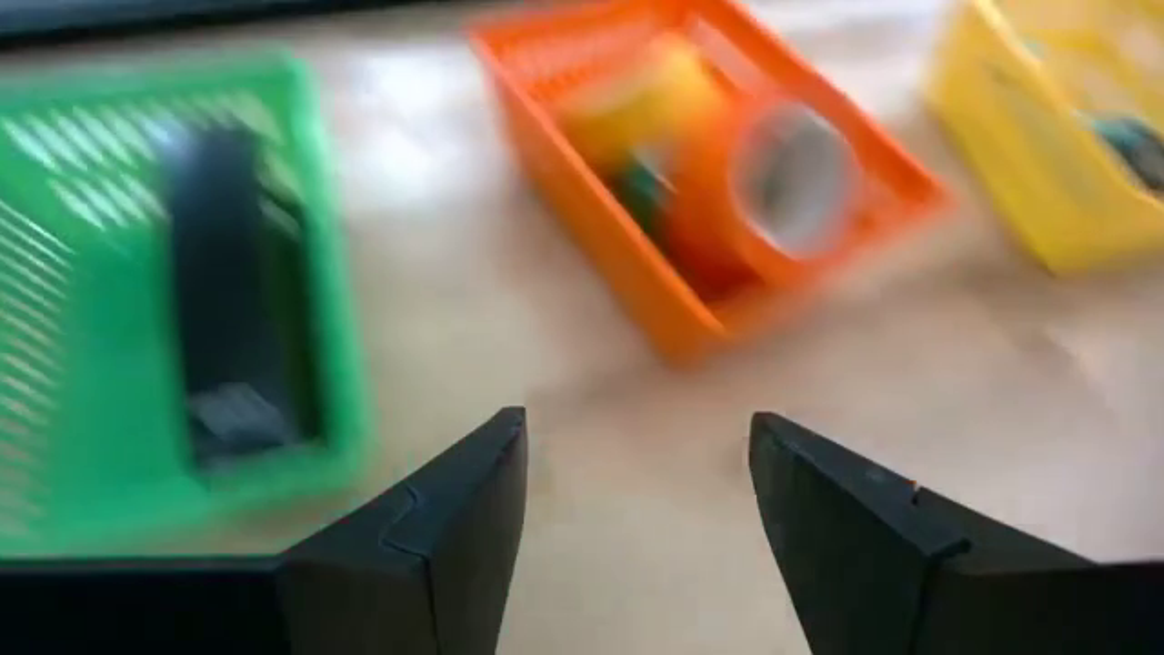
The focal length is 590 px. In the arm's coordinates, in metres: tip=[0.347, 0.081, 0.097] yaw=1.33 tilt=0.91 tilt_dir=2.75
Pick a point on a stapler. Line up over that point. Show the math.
Stapler: pixel (224, 273)
Where the gripper would land: (563, 546)
Gap right in the picture ≈ -0.111 m
Gap up in the picture ≈ 0.065 m
Picture right, in the arm's axes = (cos(yaw), sin(yaw)) = (cos(1.33), sin(1.33)) = (0.238, 0.971)
Picture up, in the arm's axes = (-sin(yaw), cos(yaw)) = (-0.971, 0.238)
Move = gap right · picture right + gap up · picture up = -0.111 · (0.238, 0.971) + 0.065 · (-0.971, 0.238) = (-0.090, -0.092) m
Goal = tip + move = (0.347, 0.081) + (-0.090, -0.092) = (0.257, -0.011) m
Distance to move = √((-0.090)² + (-0.092)²) = 0.129 m
Lined up already (within 0.02 m)? 0.129 ≥ 0.02, so no
